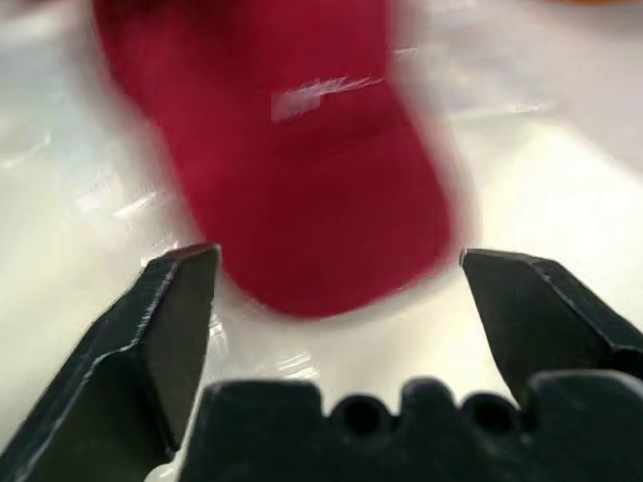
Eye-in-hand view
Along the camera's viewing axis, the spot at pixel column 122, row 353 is 5.7 centimetres out.
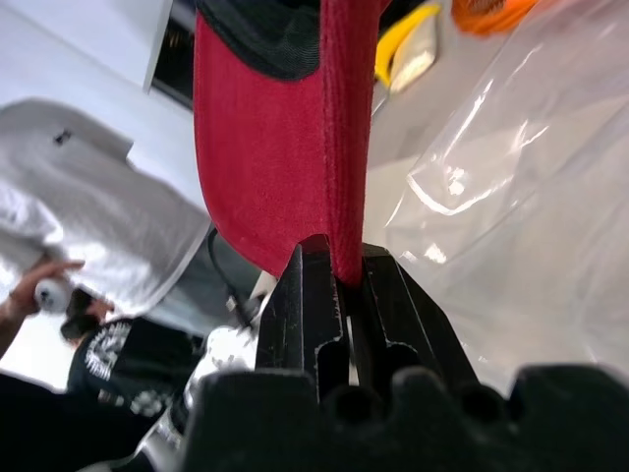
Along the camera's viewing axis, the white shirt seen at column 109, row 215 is 96.5 centimetres out.
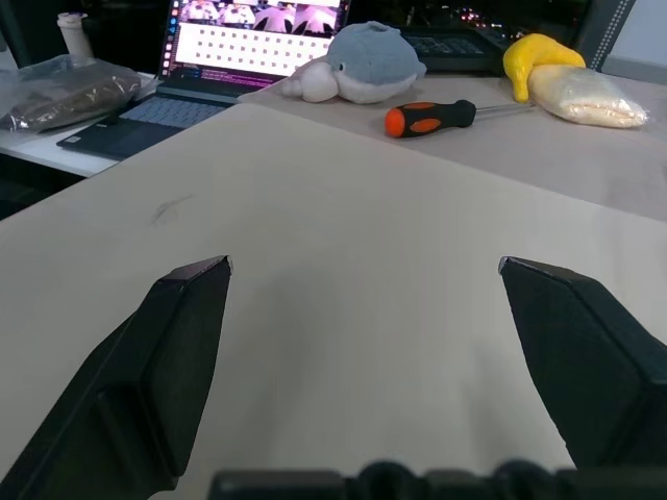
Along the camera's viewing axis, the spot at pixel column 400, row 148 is 33.0 centimetres out.
